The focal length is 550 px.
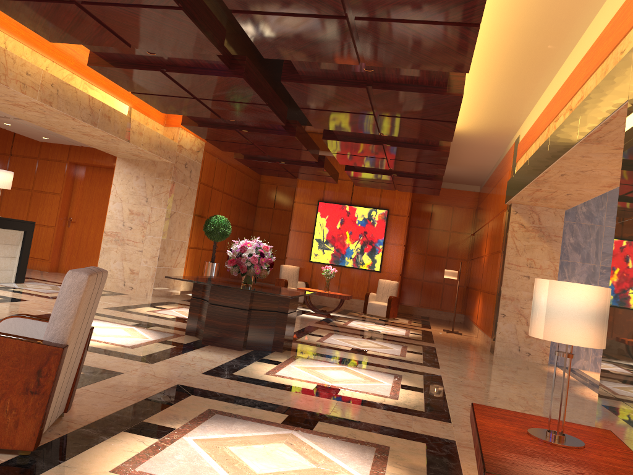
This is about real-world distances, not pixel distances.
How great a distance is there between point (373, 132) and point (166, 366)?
15.8ft

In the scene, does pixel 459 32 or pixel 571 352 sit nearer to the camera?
pixel 571 352

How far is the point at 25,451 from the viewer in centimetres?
278

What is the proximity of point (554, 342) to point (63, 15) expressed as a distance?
29.5 ft

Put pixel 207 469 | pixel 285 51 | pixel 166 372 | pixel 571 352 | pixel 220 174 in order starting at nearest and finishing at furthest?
pixel 571 352, pixel 207 469, pixel 166 372, pixel 285 51, pixel 220 174

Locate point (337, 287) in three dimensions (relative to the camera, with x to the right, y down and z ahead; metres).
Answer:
(0.59, 1.97, 15.05)

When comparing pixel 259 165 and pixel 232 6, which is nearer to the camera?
pixel 232 6

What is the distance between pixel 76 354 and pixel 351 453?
1.82m

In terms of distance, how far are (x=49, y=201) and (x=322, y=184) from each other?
7.01m

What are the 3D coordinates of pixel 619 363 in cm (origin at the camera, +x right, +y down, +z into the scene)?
(201, 98, 363)

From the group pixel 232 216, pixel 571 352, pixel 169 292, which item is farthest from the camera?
pixel 232 216

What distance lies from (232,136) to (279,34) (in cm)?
531

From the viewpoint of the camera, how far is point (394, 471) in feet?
11.0

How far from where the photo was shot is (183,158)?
11584 millimetres

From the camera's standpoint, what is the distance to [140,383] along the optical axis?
4.47 meters

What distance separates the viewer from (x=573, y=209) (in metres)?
9.84

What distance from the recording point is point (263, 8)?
4731 mm

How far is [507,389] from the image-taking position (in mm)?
6631

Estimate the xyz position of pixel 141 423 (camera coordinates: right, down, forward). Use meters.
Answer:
(-1.13, 1.34, 3.53)

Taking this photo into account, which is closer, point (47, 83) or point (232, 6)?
point (232, 6)

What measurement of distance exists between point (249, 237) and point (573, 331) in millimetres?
15579

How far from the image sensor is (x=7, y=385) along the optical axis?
2759 mm

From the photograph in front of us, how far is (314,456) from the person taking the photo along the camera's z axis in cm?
341
